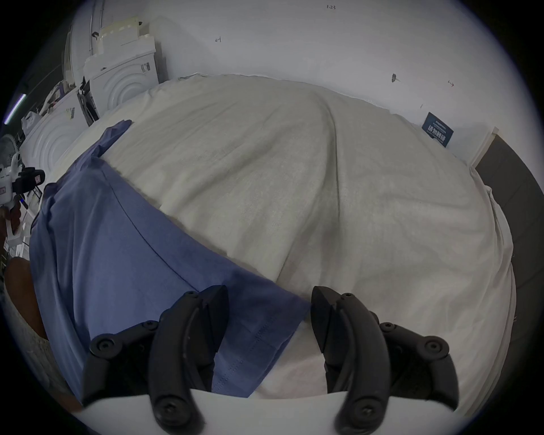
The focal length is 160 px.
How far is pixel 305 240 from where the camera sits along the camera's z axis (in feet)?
0.427

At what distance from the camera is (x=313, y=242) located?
129 millimetres

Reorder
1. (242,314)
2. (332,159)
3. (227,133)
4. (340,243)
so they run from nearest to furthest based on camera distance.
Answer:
(242,314), (340,243), (332,159), (227,133)

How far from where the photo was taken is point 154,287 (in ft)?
0.353

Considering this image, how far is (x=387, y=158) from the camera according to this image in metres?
0.212

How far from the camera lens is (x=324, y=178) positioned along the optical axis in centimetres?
17.1

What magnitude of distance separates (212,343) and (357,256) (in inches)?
4.93

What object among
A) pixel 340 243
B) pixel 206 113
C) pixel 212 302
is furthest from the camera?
pixel 206 113

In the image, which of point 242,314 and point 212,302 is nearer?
point 212,302

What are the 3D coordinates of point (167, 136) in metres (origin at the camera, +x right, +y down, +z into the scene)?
(-0.184, -0.141, 0.220)

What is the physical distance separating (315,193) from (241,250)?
9.1 centimetres

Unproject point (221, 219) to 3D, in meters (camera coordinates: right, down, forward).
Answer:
(-0.044, 0.002, 0.138)

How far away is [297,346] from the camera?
0.286 ft

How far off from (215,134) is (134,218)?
0.166 meters

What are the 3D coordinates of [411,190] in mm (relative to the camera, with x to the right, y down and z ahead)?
(204, -40, 175)

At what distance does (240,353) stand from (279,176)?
16.6 cm

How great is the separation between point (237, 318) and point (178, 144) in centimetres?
24.4

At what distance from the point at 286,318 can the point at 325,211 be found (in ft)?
0.325

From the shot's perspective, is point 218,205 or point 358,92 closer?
point 218,205

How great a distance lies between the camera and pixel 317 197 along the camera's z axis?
155 millimetres

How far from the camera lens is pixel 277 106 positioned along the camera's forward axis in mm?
290

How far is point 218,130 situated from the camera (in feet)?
0.734

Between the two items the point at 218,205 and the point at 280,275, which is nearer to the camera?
the point at 280,275
